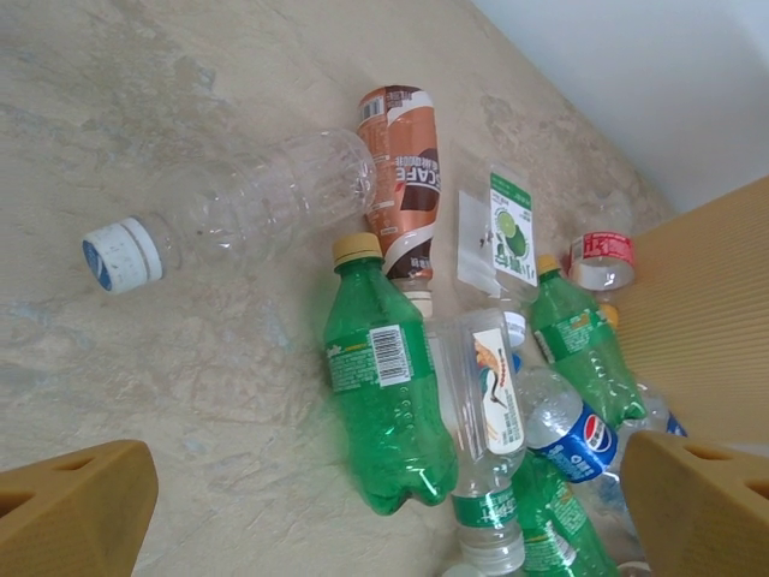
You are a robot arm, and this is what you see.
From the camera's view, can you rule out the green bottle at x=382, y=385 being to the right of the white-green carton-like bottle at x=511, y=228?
yes
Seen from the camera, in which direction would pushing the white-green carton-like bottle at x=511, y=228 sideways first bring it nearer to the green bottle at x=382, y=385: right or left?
left
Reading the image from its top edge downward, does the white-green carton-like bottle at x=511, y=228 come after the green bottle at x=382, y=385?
no
